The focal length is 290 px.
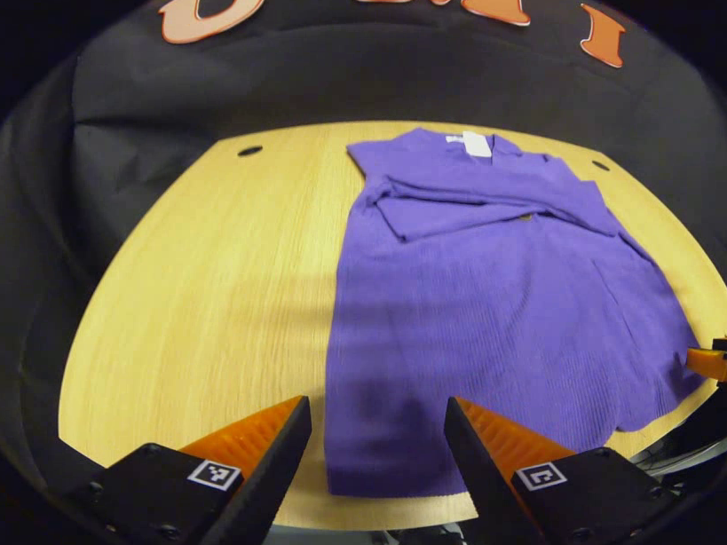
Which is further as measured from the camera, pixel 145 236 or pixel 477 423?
pixel 145 236

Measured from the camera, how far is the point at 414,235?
29.1cm

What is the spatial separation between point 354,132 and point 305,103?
0.18m

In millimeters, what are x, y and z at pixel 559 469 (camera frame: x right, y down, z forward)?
(63, 71, 52)

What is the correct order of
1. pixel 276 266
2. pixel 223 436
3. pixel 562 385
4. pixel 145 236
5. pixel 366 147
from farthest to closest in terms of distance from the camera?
pixel 366 147
pixel 145 236
pixel 276 266
pixel 562 385
pixel 223 436

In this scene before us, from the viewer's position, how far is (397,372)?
0.19 metres

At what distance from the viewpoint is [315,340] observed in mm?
222

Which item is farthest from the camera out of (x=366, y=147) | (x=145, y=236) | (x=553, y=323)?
(x=366, y=147)

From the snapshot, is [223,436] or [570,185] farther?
[570,185]

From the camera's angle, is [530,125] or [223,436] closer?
[223,436]

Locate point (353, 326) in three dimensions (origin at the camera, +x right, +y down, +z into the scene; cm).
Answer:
(-0.8, 4.9, 22.4)

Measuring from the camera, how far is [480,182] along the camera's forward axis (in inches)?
13.50

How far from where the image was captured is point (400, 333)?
0.22 metres

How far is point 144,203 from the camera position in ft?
2.22

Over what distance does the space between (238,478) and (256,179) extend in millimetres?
482

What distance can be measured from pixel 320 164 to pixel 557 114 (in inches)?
25.04

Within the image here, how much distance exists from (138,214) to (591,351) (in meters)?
1.06

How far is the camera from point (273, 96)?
22.39 inches

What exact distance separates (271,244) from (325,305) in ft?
0.40

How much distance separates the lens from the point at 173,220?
1.265ft

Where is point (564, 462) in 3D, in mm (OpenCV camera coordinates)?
(67, 71, 56)

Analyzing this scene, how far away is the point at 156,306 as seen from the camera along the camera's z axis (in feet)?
0.85

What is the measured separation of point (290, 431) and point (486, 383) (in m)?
0.14
